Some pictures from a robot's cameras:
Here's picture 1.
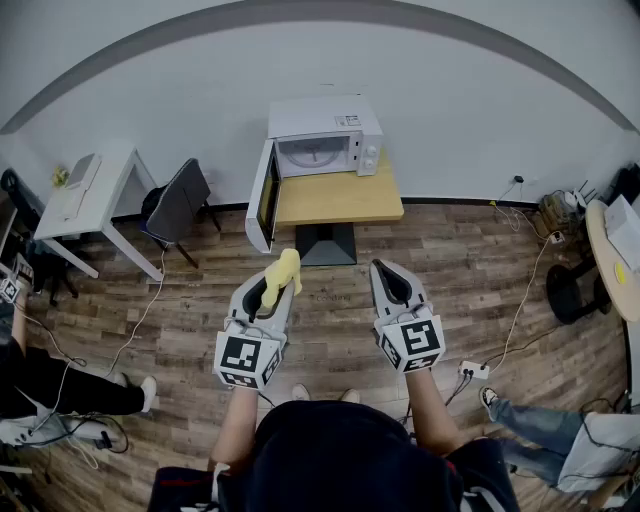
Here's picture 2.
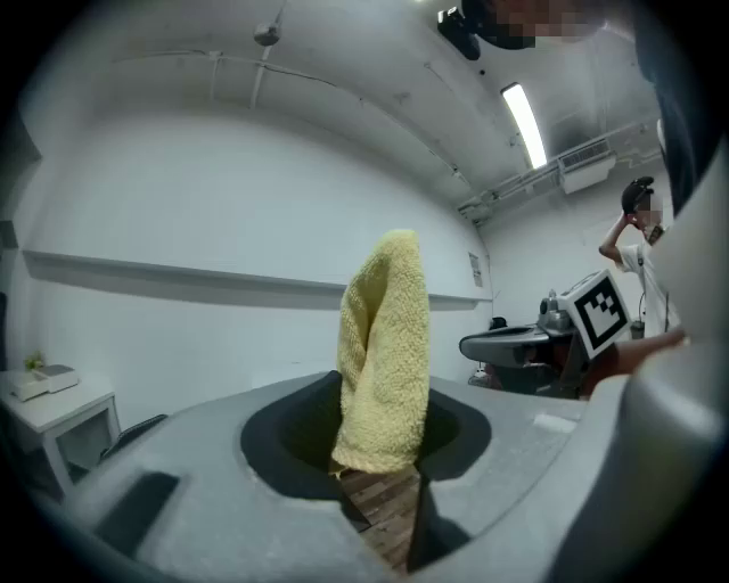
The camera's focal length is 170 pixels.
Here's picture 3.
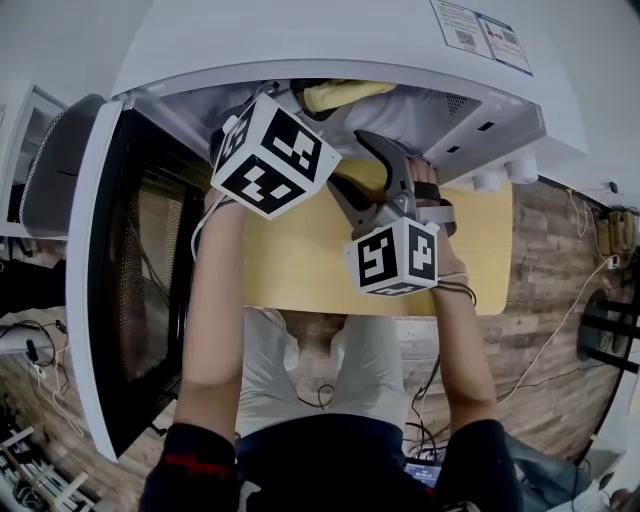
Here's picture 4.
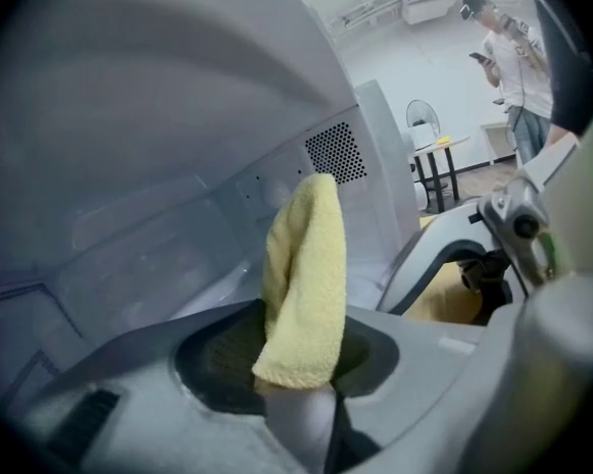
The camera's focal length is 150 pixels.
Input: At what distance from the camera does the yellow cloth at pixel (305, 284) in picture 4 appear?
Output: 0.08 metres
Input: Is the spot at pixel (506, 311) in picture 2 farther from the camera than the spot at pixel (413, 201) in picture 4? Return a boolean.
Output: true
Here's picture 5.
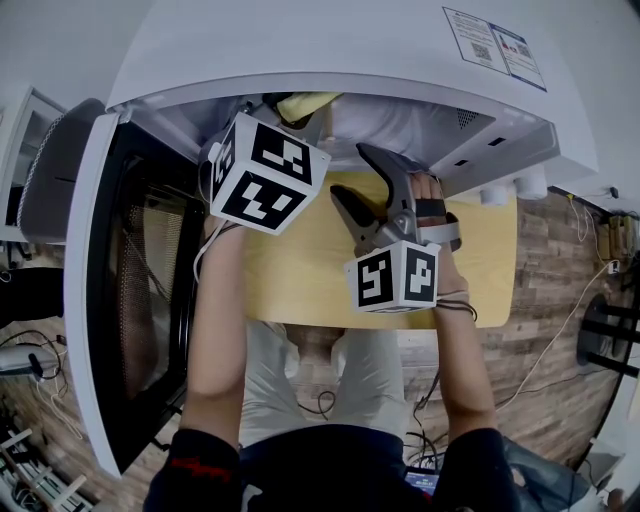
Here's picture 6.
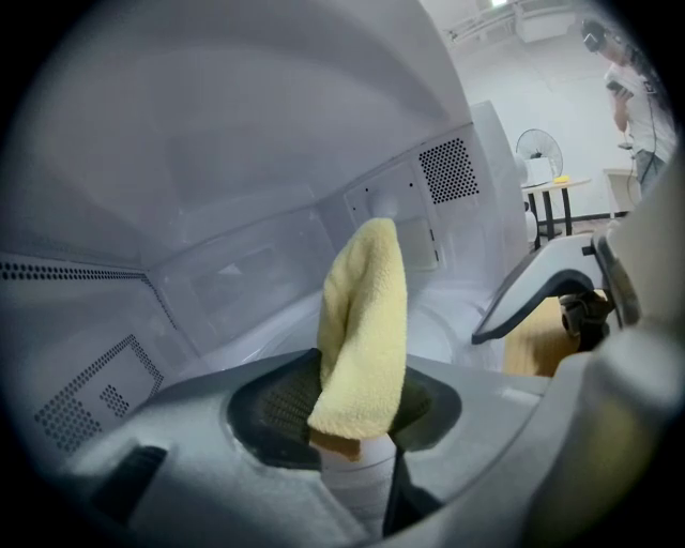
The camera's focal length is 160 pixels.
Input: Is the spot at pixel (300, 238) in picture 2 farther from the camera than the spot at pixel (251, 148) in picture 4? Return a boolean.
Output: true
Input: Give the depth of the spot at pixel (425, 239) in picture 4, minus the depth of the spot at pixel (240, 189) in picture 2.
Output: -0.75 metres
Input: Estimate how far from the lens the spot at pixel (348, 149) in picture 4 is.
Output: 0.13 metres
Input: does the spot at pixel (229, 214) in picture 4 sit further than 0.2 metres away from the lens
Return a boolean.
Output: true
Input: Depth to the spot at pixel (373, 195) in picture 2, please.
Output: 1.50 metres
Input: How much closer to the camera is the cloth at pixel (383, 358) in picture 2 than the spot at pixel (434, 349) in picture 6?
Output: 0.05 metres
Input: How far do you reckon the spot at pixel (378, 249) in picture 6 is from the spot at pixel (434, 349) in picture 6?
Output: 0.11 metres
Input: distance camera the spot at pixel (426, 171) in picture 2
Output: 2.01 metres
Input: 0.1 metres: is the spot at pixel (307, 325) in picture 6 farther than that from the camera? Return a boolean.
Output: true
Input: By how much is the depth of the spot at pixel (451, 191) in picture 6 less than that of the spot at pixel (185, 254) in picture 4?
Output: 0.08 metres
